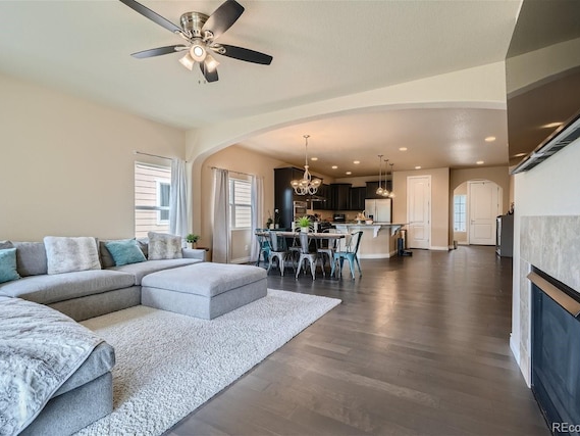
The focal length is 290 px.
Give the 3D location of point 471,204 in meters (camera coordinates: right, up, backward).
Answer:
(7.44, 0.54, -11.91)

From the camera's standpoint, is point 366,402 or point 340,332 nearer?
point 366,402

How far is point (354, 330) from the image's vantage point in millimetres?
2897

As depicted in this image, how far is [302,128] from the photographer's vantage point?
5.49 meters

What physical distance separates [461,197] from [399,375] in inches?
479

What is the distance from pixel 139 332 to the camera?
2824mm

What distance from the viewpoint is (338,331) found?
2872 millimetres

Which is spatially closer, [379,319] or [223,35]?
[223,35]

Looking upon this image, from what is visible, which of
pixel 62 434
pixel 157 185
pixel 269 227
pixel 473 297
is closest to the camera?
pixel 62 434

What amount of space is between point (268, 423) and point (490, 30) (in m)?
3.48

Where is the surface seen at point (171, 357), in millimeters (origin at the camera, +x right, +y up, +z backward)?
(-936, -1106, -2314)

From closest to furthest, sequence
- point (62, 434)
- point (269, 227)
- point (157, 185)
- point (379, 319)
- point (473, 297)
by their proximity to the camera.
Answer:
point (62, 434)
point (379, 319)
point (473, 297)
point (157, 185)
point (269, 227)

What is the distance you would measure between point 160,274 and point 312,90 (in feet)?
9.99

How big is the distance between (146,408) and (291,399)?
2.79 feet

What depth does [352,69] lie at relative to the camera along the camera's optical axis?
3.27 metres

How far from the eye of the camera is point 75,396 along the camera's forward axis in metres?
1.53

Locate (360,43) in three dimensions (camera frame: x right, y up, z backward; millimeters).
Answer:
(667, 1653, -2760)

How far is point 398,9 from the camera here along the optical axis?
2298 millimetres

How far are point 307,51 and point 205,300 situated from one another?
2.79m

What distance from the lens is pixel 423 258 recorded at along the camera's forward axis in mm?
7949

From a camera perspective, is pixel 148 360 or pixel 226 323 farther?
pixel 226 323

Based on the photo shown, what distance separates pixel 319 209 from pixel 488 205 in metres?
6.84

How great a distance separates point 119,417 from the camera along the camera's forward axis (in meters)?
1.63
